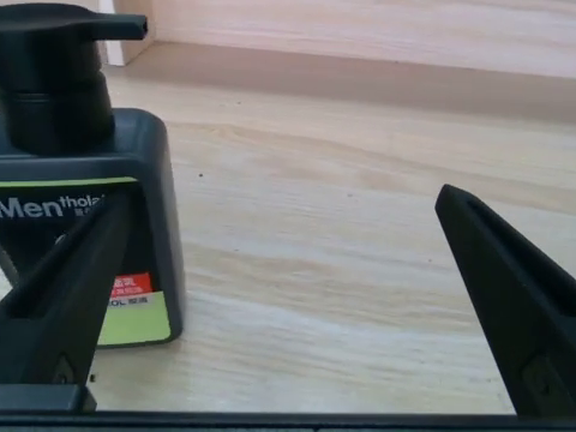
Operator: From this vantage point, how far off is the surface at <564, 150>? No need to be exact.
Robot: 338 mm
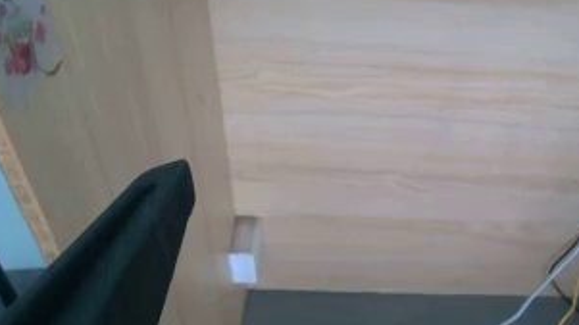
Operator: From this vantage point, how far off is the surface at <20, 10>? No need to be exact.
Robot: 375 mm
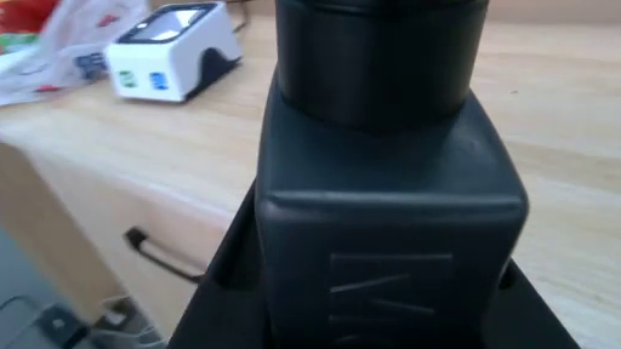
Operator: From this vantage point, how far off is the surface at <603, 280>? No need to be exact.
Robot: 179 mm
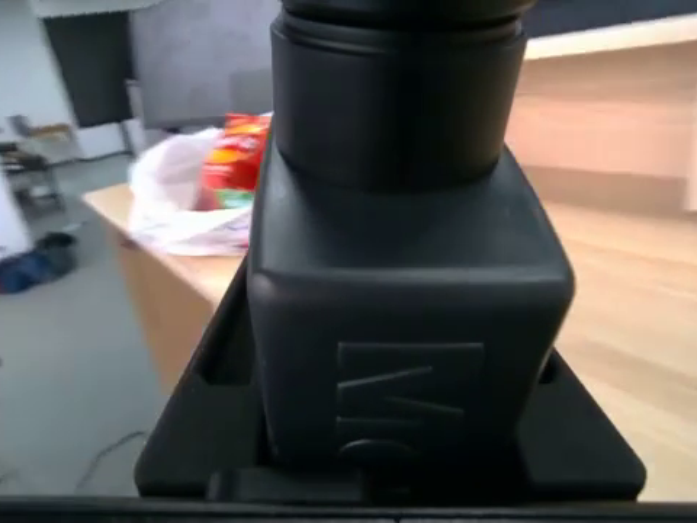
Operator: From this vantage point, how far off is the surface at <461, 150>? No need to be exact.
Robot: 63 mm
